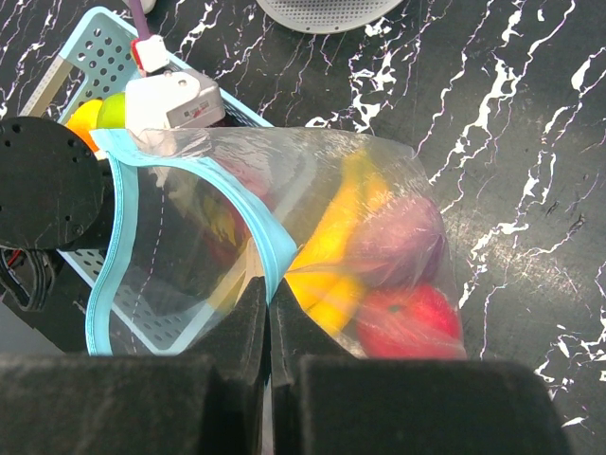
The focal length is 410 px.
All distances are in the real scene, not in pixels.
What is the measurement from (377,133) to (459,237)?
121 mm

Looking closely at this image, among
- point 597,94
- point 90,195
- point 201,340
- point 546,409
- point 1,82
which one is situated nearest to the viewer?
point 546,409

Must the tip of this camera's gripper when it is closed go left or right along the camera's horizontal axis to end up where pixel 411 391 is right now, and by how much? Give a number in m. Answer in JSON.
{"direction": "right", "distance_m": 0.022}

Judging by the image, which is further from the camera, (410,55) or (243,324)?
(410,55)

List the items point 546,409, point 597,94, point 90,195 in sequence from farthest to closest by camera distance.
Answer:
point 597,94 → point 90,195 → point 546,409

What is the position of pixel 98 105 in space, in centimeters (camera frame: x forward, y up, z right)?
(41.3, 12.7, -21.4)

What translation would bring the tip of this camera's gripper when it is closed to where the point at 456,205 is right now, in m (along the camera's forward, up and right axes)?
(0.220, 0.040, 0.146)

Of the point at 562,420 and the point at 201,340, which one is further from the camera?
the point at 562,420

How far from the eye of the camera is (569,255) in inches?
13.48

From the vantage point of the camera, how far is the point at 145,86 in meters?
0.251

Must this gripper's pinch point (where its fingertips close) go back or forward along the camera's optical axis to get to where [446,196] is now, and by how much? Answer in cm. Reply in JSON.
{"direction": "forward", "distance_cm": 22.3}

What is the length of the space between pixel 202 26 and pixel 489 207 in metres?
0.358

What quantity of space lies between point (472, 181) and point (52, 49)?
531 millimetres

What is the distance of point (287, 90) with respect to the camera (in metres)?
0.422

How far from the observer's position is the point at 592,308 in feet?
1.095

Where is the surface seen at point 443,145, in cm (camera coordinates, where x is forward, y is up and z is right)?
(37.7, 7.3, 12.5)

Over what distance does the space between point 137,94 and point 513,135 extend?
305mm

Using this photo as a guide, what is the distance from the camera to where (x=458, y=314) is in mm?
352

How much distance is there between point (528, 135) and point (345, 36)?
0.194m

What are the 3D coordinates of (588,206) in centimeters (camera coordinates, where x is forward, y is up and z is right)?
(34.4, 1.7, 22.8)

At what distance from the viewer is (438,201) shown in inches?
14.66

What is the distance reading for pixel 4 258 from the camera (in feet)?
1.523

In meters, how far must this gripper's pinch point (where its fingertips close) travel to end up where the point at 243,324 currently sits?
0.051

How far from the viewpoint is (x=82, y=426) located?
0.098 feet

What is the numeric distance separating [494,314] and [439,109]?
18.5 centimetres

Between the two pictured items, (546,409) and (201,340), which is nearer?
(546,409)

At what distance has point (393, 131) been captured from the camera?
1.280ft
